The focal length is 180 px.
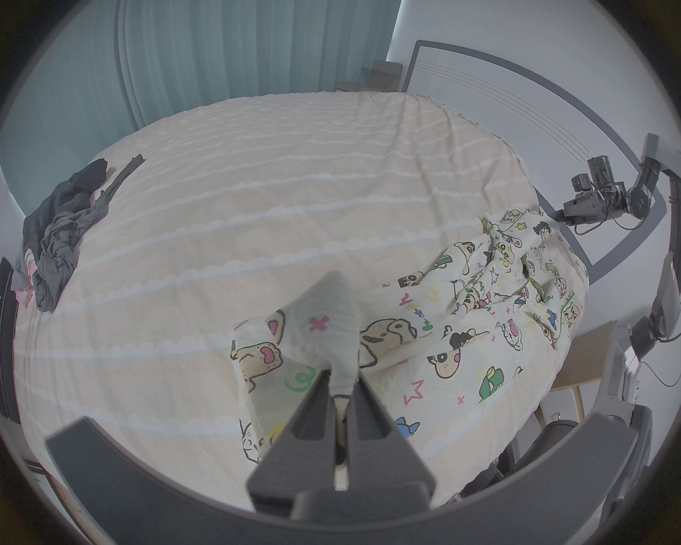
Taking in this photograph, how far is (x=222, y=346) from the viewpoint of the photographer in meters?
0.147

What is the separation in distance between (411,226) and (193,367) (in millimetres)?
309

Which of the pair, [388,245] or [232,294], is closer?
[232,294]

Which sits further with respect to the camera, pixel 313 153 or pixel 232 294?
pixel 313 153

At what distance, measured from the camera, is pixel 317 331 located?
7.0 centimetres

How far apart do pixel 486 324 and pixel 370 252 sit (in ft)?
0.512

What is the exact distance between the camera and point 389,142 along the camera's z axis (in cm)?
40.8

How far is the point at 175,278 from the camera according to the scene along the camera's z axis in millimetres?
170

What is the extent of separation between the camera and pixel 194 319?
0.154 m

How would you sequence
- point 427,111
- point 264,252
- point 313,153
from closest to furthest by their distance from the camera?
point 264,252
point 313,153
point 427,111

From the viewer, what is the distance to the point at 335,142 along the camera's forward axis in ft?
1.234

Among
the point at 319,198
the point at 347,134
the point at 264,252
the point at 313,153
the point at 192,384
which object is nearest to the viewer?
the point at 192,384

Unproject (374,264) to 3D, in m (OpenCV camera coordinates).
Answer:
(0.040, -0.010, 0.212)

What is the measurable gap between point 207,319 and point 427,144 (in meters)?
0.635

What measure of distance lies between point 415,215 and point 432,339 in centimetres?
21.0

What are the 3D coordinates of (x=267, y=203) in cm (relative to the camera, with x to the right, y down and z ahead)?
(-10.3, -9.8, 24.3)

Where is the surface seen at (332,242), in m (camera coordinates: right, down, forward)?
(-0.009, -0.035, 0.218)

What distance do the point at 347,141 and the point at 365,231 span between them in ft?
0.992

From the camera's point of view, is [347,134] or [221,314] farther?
[347,134]

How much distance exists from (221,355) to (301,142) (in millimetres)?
428

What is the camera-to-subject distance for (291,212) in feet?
0.778

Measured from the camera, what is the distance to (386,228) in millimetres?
242

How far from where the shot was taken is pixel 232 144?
34.2 cm
